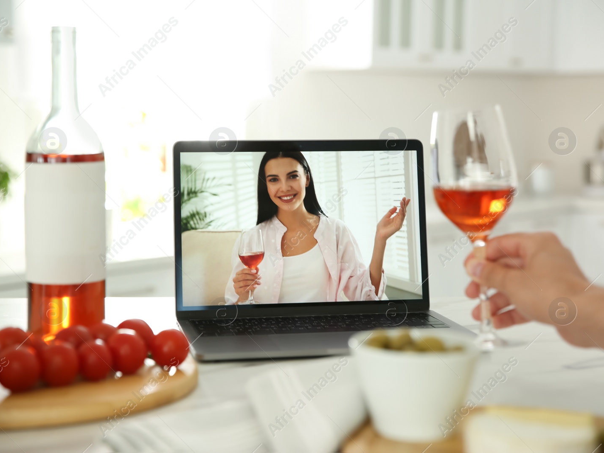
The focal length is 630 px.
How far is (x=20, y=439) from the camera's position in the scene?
53 centimetres

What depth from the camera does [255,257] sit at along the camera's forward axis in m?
0.95

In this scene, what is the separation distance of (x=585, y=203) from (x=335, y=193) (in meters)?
2.86

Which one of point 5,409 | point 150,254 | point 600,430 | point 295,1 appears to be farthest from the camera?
point 295,1

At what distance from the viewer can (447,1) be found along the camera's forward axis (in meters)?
3.08

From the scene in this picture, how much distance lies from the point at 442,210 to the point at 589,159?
3397mm

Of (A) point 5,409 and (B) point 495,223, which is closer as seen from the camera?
(A) point 5,409

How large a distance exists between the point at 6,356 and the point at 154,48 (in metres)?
2.16

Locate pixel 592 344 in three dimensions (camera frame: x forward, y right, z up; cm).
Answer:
(67, 31, -13)

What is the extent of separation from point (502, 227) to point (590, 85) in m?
1.26

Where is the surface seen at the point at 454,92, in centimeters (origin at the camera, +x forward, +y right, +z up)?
(364, 89, 78)

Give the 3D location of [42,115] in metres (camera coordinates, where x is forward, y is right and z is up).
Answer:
(2.36, -0.97, 0.42)

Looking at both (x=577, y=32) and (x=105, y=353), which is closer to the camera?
(x=105, y=353)

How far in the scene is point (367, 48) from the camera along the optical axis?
2841 mm

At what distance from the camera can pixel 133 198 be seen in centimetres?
253

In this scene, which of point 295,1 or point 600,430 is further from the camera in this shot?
point 295,1

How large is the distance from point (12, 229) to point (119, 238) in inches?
15.0

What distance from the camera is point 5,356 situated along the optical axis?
1.92 feet

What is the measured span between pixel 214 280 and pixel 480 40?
2665 mm

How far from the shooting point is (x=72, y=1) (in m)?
2.37

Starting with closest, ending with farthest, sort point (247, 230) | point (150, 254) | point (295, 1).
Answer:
1. point (247, 230)
2. point (150, 254)
3. point (295, 1)

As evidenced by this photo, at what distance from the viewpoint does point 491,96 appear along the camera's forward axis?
3.83m

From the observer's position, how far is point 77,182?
2.45 ft
